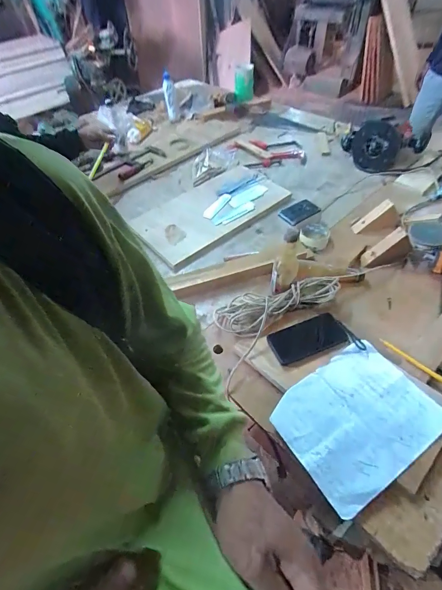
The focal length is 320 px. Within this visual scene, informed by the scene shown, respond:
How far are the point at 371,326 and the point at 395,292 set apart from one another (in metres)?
0.107

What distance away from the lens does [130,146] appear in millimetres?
1404

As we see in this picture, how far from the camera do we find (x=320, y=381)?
0.621m

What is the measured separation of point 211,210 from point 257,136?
785mm

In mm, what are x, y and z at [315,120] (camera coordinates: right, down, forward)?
(379, -699, 1271)

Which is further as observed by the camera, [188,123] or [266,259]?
[188,123]

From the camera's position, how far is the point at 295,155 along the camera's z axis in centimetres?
118.6

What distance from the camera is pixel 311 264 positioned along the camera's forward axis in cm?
77.5

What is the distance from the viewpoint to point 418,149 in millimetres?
1070

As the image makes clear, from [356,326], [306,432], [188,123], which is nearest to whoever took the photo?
[306,432]

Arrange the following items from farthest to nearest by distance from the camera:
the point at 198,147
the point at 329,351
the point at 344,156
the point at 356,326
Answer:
the point at 198,147, the point at 344,156, the point at 356,326, the point at 329,351

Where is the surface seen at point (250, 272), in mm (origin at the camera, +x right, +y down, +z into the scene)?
(74, -58, 805)

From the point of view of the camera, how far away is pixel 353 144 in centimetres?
120.5

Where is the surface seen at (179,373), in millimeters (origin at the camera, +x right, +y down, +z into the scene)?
(-47, 88, 356)

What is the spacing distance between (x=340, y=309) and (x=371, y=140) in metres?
0.728

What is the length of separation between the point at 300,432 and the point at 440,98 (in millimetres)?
1987

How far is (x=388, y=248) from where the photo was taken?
83.2 centimetres

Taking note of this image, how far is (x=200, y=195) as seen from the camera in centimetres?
111.6

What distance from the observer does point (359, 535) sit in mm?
518

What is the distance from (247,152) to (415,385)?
98.3cm

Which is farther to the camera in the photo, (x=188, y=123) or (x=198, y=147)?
(x=188, y=123)

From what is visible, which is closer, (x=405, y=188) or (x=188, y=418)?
(x=188, y=418)

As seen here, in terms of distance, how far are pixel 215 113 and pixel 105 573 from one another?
1866 mm
